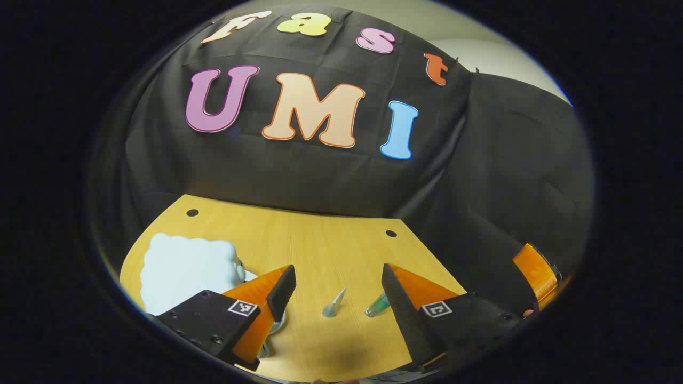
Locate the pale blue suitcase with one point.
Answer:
(187, 269)

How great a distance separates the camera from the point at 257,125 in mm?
485

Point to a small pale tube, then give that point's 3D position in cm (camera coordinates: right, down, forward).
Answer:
(333, 304), at (-1.5, 22.9, 25.4)

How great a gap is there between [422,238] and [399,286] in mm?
828

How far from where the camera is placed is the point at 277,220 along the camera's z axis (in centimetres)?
61.0

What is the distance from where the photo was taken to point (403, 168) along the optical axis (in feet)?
2.328

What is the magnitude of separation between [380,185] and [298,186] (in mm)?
351

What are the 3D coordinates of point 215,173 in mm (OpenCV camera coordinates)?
(-500, -97, 537)

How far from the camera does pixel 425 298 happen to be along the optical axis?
0.256 ft

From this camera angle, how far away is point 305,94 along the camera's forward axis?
468mm

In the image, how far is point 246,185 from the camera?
1.965 feet

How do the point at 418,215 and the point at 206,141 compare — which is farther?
the point at 418,215

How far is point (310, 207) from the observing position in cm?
71.4

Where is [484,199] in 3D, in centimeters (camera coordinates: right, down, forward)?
(70.3, 2.6, 62.5)

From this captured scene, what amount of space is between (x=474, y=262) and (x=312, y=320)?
32.79 inches

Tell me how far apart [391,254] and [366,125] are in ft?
1.799

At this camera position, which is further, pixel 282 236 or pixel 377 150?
pixel 377 150

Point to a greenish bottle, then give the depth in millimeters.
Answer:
[378, 305], 278 millimeters

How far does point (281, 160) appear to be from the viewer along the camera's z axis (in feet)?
1.895
